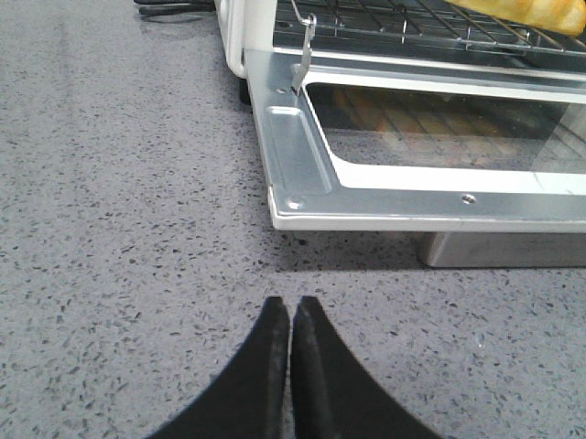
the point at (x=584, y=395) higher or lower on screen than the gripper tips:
Lower.
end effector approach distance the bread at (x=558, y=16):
21.0 centimeters.
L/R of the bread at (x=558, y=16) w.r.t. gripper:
Right.
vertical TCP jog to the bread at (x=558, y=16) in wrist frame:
8.1 centimeters up.
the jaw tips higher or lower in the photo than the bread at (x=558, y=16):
Lower.
